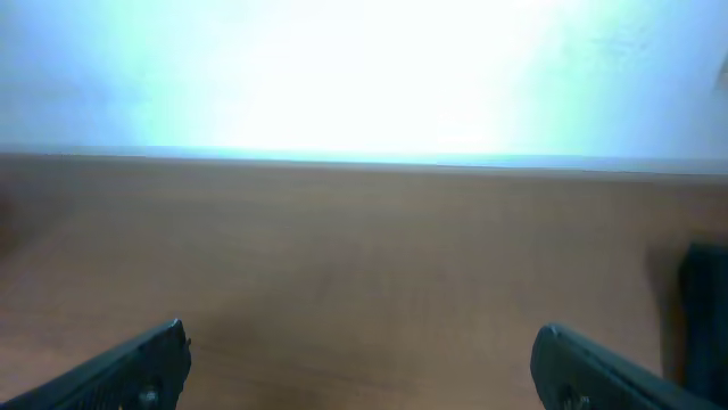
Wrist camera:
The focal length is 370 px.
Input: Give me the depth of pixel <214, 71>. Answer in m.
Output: 0.646 m.
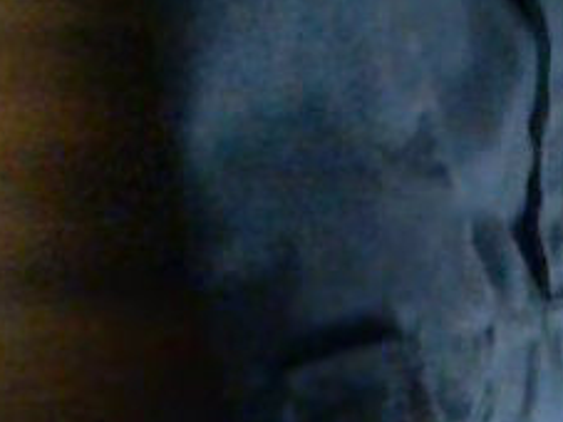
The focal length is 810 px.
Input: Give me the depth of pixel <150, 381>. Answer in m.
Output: 0.085 m.
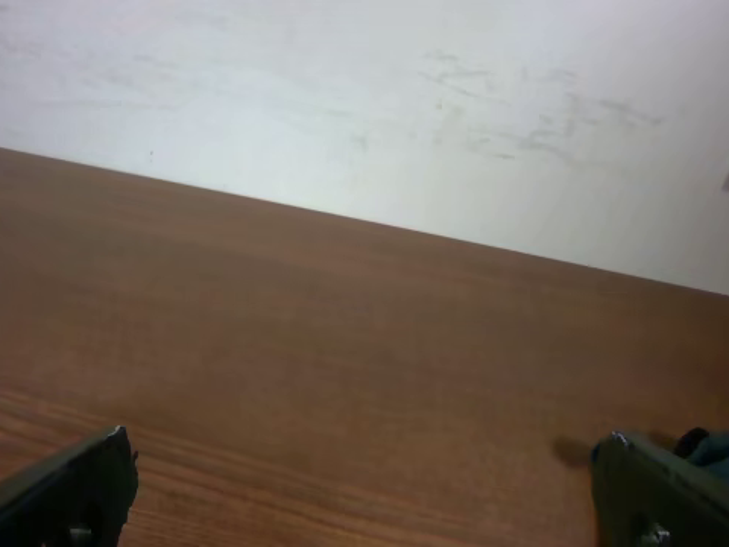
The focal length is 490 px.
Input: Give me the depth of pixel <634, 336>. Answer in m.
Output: 0.506 m.
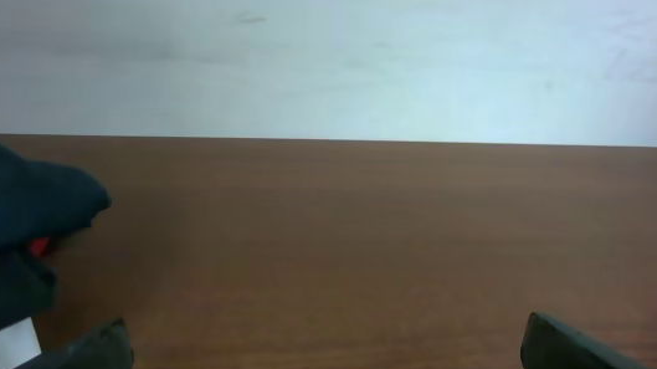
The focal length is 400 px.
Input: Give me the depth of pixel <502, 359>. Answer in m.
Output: 0.295 m.
